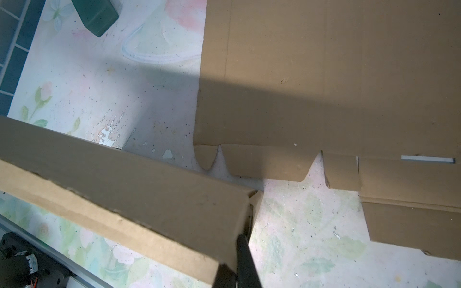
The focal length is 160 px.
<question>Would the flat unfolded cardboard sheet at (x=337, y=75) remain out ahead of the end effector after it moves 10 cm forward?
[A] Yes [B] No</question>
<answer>A</answer>
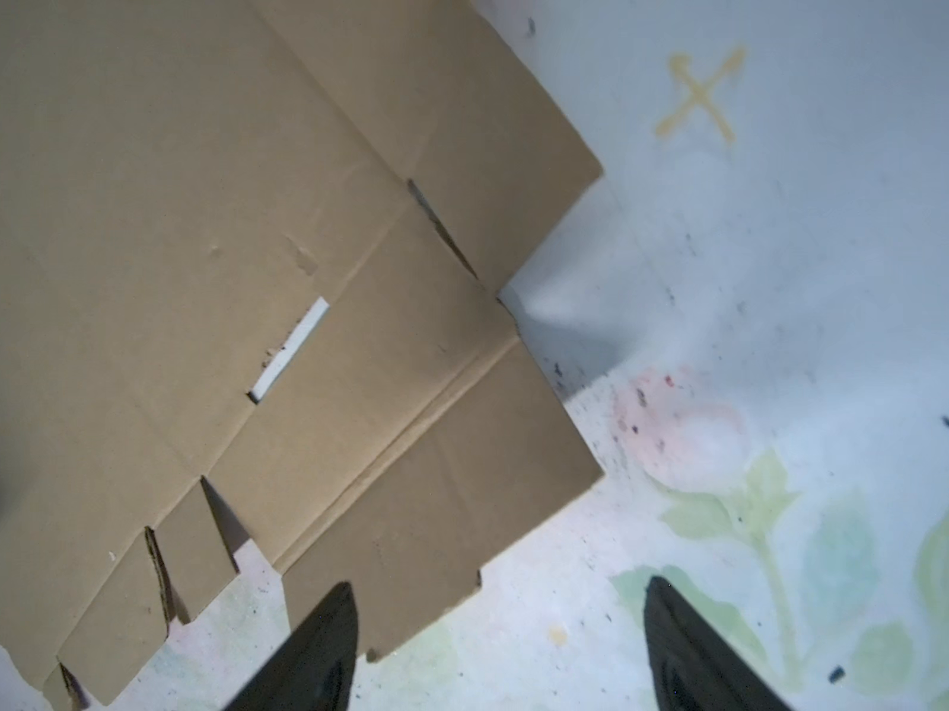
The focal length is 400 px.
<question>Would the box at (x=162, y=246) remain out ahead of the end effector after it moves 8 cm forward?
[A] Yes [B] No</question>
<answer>A</answer>
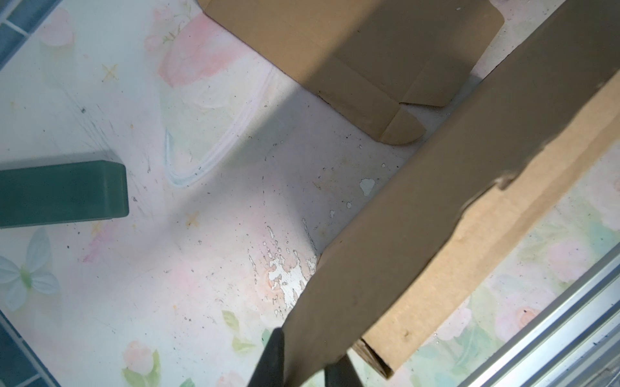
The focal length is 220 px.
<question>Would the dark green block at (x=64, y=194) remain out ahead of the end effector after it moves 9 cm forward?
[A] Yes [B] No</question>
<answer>A</answer>
